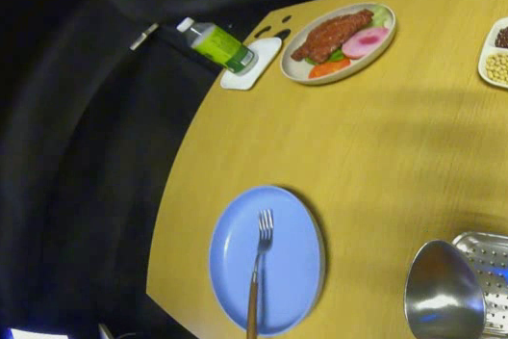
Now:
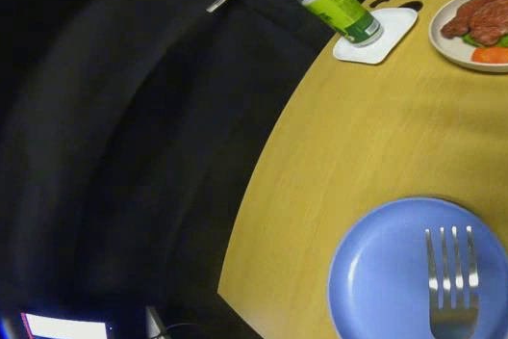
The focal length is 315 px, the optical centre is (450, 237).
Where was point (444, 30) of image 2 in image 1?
[293, 55]
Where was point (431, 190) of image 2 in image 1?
[275, 183]
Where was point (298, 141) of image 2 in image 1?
[195, 159]
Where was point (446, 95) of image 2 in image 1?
[291, 109]
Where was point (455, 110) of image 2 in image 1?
[294, 119]
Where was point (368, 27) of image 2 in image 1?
[243, 59]
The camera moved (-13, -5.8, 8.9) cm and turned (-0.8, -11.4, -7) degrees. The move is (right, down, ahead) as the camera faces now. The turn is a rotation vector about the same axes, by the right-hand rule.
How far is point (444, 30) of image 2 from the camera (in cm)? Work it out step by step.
In image 1: (293, 55)
Lens distortion: too large to triangulate
Depth by eye ≈ 35.4 cm
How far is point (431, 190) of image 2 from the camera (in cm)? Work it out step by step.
In image 1: (275, 183)
Lens distortion: too large to triangulate
Depth by eye ≈ 33.6 cm
